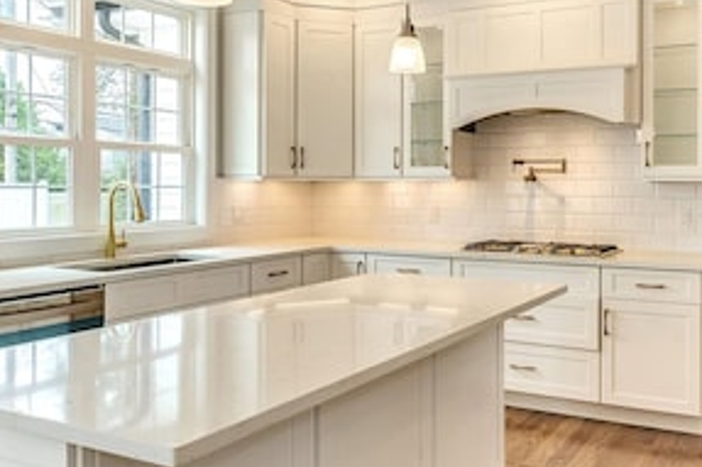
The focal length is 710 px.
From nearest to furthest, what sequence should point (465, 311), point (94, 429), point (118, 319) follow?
point (94, 429) → point (465, 311) → point (118, 319)

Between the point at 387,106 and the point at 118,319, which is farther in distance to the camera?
the point at 387,106

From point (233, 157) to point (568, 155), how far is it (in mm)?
2135

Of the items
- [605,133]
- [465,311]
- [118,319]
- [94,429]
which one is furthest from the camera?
[605,133]

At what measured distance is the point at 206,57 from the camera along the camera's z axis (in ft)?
15.3

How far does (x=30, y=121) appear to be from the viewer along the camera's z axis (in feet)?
12.7

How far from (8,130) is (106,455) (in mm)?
2785

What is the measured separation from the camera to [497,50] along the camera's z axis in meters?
4.15

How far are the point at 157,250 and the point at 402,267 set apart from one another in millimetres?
1413

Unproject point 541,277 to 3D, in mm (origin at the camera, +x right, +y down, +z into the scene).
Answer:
(1085, 245, 3902)

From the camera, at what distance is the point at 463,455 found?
2.64 meters

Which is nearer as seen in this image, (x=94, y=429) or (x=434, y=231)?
(x=94, y=429)

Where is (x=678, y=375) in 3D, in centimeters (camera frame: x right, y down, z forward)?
(170, 74, 352)

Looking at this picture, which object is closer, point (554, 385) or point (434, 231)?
point (554, 385)

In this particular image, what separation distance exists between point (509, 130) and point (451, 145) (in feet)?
1.48

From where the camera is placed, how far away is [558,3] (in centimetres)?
392

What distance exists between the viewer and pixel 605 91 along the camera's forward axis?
12.5 feet

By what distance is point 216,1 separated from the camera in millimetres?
1978

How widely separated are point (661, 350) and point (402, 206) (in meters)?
2.14

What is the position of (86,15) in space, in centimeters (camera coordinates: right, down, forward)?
(-137, -118, 401)

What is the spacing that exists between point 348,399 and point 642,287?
2.22 meters

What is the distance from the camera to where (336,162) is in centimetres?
488

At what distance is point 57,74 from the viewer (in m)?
4.00
